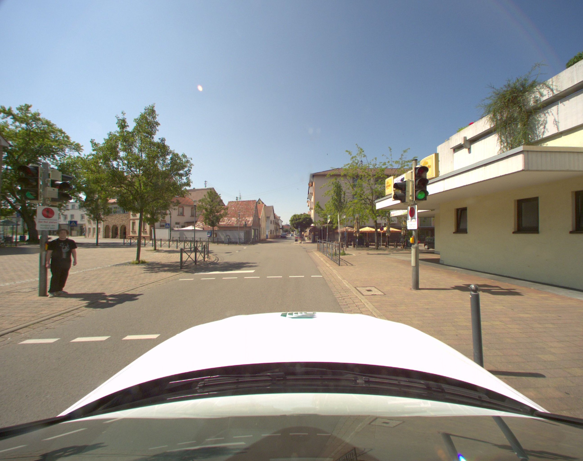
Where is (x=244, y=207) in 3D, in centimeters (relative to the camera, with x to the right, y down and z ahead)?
(-936, -400, 3999)

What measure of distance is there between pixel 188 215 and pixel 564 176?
49871 millimetres

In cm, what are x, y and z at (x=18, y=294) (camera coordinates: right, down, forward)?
(-703, 162, 554)

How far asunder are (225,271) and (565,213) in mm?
10452

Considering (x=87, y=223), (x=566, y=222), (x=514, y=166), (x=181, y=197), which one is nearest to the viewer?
(x=514, y=166)

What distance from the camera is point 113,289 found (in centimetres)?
610

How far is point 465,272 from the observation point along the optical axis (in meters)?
7.30

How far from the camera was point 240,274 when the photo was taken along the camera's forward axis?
26.1 ft

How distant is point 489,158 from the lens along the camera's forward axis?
5184mm

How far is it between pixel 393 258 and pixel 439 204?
340cm

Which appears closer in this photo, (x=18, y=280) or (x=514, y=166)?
(x=514, y=166)

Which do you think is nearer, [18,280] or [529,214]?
[529,214]

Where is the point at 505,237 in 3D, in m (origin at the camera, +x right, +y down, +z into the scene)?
(6.66, 0.26, 6.91)

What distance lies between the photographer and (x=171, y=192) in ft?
35.1

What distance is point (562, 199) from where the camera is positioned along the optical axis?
550 centimetres

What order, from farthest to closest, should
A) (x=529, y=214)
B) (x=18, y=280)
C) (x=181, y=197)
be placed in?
(x=181, y=197) → (x=18, y=280) → (x=529, y=214)

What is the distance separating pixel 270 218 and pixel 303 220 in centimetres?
2300

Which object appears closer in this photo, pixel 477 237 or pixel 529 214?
pixel 529 214

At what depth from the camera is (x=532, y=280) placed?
6.11 meters

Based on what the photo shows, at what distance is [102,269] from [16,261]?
6592 mm

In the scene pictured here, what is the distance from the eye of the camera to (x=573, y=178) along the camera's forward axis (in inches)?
208

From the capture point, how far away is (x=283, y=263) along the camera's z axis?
35.6 ft

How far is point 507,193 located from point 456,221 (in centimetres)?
225
